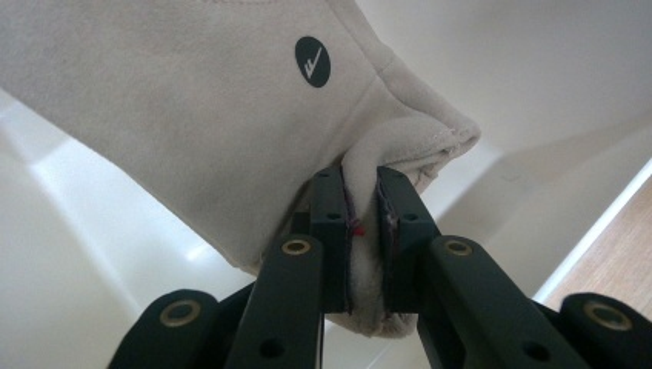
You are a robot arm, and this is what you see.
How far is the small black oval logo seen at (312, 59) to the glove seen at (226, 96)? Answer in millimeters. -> 35 mm or so.
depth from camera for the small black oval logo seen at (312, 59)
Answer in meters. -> It's about 0.118 m away.
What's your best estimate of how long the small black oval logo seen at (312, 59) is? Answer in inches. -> Roughly 0.7 in at its longest.
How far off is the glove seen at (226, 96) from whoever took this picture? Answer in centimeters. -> Roughly 10.3 cm.
